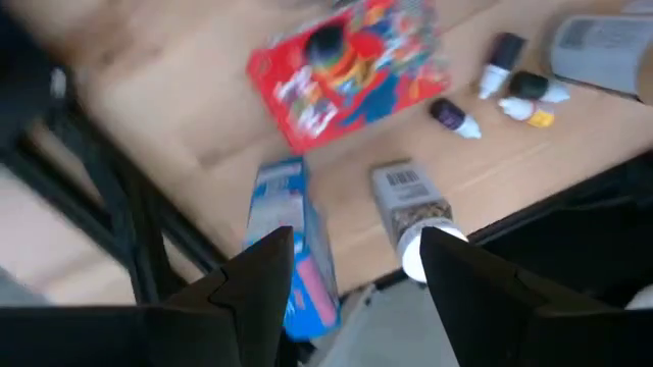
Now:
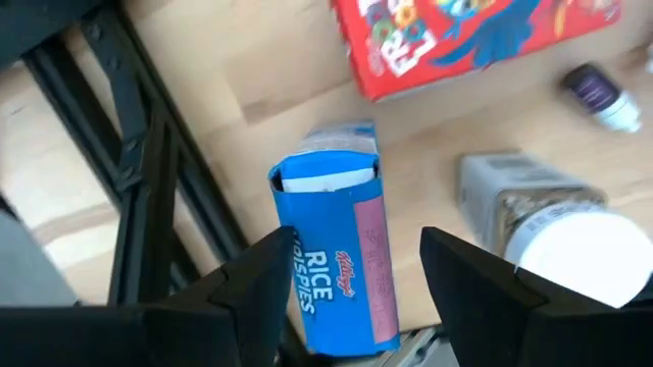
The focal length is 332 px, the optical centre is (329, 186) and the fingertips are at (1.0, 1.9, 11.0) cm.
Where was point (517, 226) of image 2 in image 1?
[401, 236]
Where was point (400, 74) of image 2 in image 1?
[316, 135]
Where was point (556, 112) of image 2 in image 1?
[430, 129]
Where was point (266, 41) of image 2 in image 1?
[207, 107]
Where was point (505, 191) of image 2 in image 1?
[394, 210]
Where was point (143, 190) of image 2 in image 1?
[141, 248]
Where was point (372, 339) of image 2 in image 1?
[323, 326]
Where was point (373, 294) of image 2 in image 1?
[318, 304]
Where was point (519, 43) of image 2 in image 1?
[391, 107]
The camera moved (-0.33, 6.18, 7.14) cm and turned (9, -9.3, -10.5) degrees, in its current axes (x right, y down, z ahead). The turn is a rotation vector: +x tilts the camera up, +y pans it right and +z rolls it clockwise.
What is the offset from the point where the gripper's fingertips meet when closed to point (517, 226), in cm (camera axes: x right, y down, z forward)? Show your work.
Same point in image 1: (401, 236)
Lens distortion: small
With the camera's turn undone = (401, 236) rotated by (-9, 9.3, 10.5) degrees = (448, 314)
Shift in y = 314 - 226 = 88 px
Pixels from centre = 314 - 186 = 128 px
Depth = (focal length * move down - pixels from centre * move ahead) / shift = (332 * 6.18 - 128 * 7.14) / 88 = (2051.76 - 913.92) / 88 = 1137.84 / 88 = 12.9 cm
Right of the camera = (x - centre x) * depth / focal length = (517 - 329) * 12.9 / 332 = 7.3 cm
Down from the camera = (y - centre y) * depth / focal length = (226 - 186) * 12.9 / 332 = 1.6 cm
From the fingertips = (right, down, depth) - fingertips = (7.3, 1.6, 12.9) - (1.0, 1.9, 11.0) = (6.3, -0.3, 1.9) cm
Between the fingers? no
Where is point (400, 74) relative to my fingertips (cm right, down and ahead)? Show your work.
Same point in image 1: (316, 135)
Lens distortion: small
With the camera's turn undone = (316, 135) rotated by (-9, 9.3, 10.5) degrees = (374, 191)
Shift in y = 191 - 74 = 117 px
Pixels from centre = 191 - 186 = 5 px
Depth = (focal length * move down - pixels from centre * move ahead) / shift = (332 * 6.18 - 5 * 7.14) / 117 = (2051.76 - 35.7) / 117 = 2016.06 / 117 = 17.2 cm
Right of the camera = (x - centre x) * depth / focal length = (400 - 329) * 17.2 / 332 = 3.7 cm
Down from the camera = (y - centre y) * depth / focal length = (74 - 186) * 17.2 / 332 = -5.8 cm
From the fingertips = (right, down, depth) - fingertips = (3.7, -5.8, 17.2) - (1.0, 1.9, 11.0) = (2.7, -7.7, 6.2) cm
Between the fingers? no
